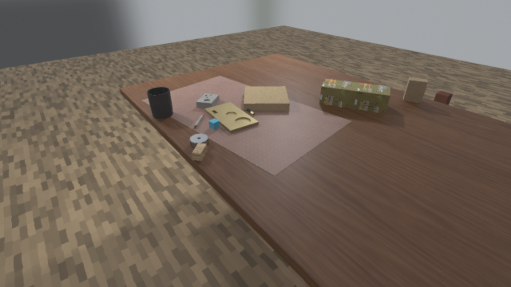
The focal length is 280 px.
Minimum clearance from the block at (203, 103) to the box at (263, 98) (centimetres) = 10.0
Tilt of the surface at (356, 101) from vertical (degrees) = 0
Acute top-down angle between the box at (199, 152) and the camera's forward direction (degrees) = 10
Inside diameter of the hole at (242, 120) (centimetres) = 5.3
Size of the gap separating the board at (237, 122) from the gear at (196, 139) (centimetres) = 7.9
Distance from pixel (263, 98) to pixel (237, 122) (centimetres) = 17.7
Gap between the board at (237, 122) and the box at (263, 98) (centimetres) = 1.5
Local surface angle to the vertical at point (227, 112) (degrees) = 86
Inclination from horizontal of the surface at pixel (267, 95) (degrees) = 0
